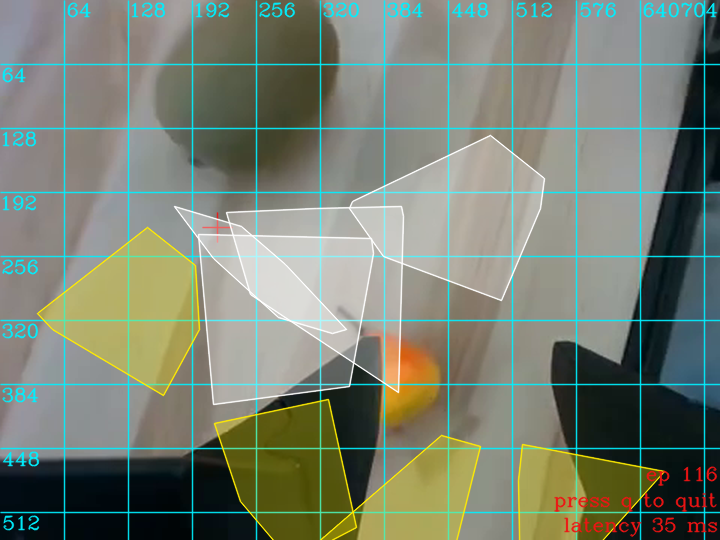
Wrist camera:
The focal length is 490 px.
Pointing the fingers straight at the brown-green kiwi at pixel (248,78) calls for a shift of 67 millimetres to the left and 62 millimetres up.
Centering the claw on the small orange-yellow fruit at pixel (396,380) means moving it 21 millimetres to the left and 45 millimetres down.
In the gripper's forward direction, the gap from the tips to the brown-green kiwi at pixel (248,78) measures 71 millimetres.
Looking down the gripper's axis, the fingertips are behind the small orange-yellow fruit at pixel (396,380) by 63 millimetres.
